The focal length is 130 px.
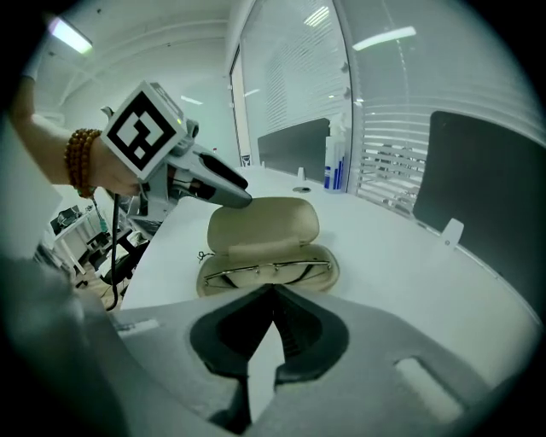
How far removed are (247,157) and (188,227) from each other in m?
0.99

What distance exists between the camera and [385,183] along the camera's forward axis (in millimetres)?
293

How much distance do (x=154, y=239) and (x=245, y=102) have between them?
149.1 cm

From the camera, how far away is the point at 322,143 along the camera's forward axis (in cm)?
42.1

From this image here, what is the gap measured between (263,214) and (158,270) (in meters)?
0.22

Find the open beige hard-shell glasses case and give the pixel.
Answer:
(264,224)

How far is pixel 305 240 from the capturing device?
18.1cm

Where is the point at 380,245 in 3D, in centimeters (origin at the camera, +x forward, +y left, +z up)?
(19.1, -19.2, -4.8)

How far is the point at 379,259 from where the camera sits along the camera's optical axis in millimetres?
168

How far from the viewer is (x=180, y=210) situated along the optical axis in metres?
0.41

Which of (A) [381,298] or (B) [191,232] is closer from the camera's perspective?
(A) [381,298]

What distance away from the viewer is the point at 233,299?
0.245 feet

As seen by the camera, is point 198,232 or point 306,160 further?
point 306,160

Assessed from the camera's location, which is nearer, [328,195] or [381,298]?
[381,298]

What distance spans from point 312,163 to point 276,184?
17.9cm

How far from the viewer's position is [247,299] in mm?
77

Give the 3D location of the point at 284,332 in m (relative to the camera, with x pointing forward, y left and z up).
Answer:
(0.085, -0.008, -0.093)

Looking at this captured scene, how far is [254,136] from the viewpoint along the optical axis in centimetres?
109.0
